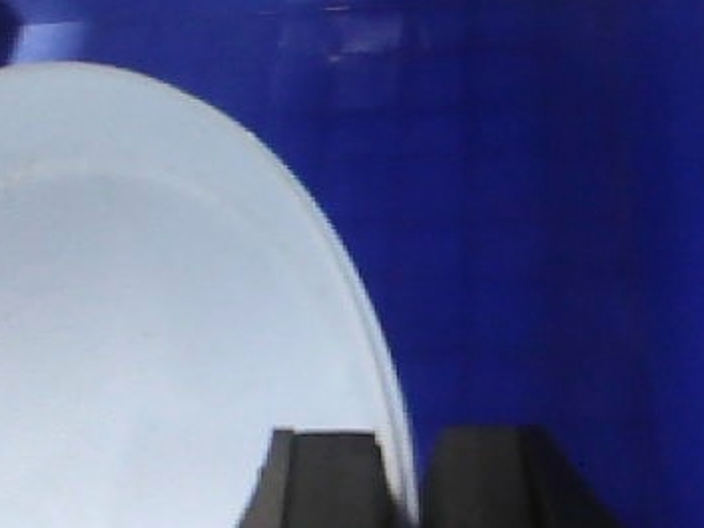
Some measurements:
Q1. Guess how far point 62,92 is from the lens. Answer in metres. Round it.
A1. 0.15

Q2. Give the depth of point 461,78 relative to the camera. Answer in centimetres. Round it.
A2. 45

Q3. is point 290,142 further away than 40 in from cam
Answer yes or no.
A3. No.

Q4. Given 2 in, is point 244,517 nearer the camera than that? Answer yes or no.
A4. No.

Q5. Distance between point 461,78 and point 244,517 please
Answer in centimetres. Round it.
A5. 37

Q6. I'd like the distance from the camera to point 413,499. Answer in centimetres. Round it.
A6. 10

